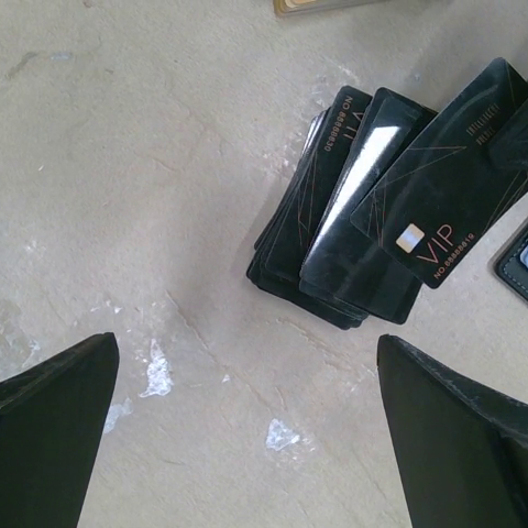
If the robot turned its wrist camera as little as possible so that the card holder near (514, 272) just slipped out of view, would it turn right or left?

left

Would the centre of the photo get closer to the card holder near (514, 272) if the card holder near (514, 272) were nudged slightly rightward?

no

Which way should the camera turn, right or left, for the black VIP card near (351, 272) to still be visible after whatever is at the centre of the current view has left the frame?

right

